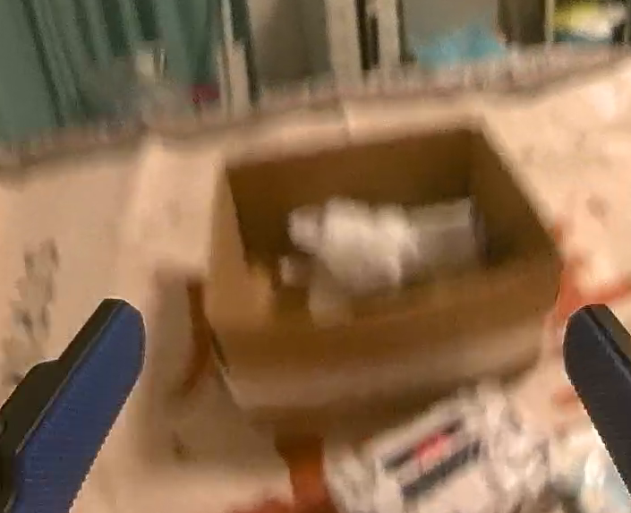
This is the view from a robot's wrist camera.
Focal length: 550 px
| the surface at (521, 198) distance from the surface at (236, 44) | 1.949 metres |
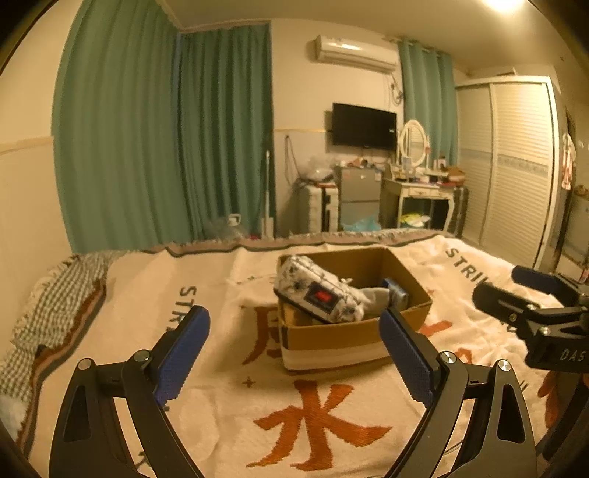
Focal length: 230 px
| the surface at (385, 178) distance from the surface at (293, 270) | 2.176 metres |
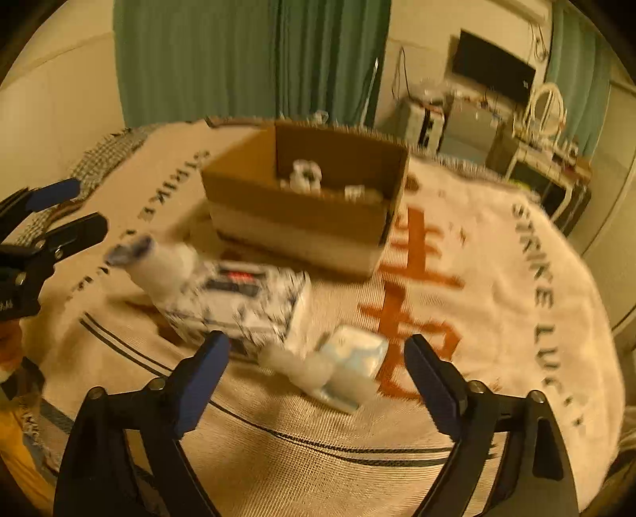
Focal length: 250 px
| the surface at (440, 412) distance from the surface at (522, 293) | 0.328 metres |
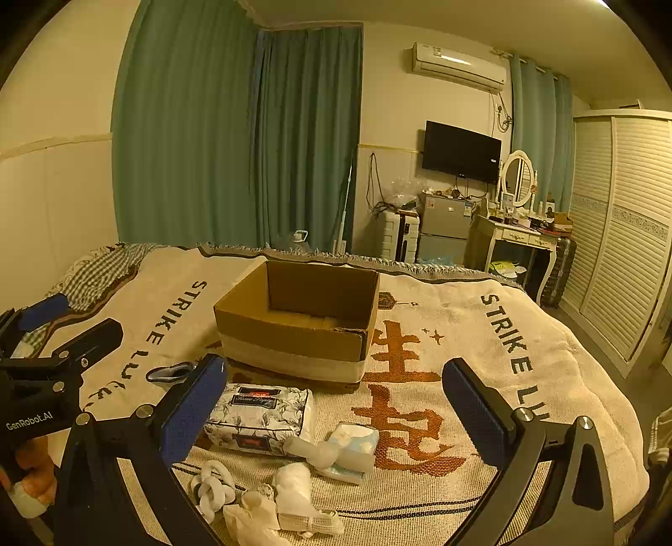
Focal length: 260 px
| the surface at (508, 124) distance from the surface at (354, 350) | 2.581 metres |
